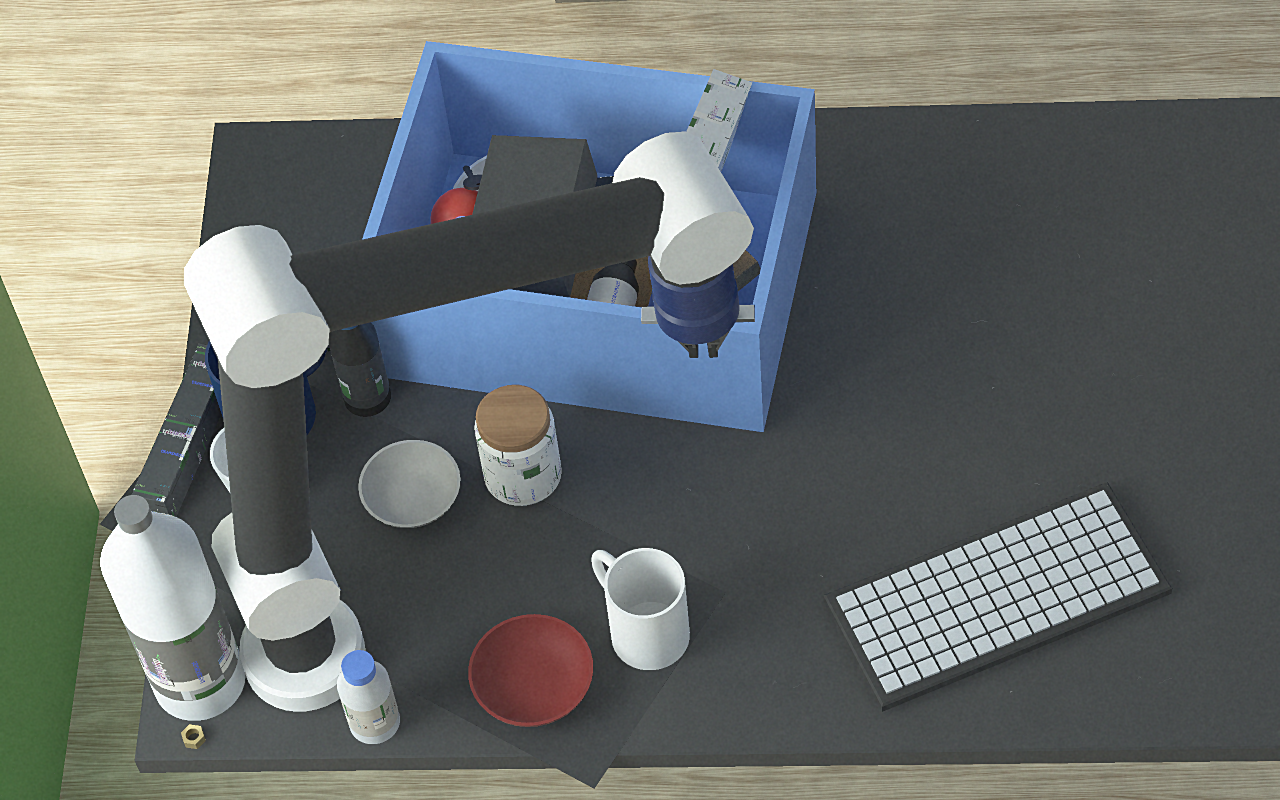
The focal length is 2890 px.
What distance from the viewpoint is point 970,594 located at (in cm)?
272.1

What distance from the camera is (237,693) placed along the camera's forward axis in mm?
2722

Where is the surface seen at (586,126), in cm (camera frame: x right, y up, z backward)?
(-5.5, 28.2, -297.9)

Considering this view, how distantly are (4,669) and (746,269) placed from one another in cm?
107.0

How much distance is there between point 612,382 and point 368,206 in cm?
37.8

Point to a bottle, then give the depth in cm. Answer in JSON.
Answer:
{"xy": [172, 611], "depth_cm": 254.8}

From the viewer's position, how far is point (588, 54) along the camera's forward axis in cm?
420.8

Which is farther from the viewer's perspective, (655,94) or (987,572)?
(655,94)

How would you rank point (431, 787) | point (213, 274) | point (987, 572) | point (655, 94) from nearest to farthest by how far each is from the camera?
point (213, 274), point (987, 572), point (655, 94), point (431, 787)

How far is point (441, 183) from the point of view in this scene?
303.2 centimetres

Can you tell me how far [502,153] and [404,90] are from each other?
1.369 meters

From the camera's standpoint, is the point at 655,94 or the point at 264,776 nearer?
the point at 655,94

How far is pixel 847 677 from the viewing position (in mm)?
2700

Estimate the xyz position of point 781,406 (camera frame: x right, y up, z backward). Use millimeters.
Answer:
(141, -6, -2870)

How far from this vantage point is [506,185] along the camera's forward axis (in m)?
2.832

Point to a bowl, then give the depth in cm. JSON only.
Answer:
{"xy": [530, 670], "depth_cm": 271.9}

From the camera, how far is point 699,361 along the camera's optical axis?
2772 millimetres

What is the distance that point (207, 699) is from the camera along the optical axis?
105.83 inches

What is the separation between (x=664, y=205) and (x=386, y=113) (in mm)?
1821
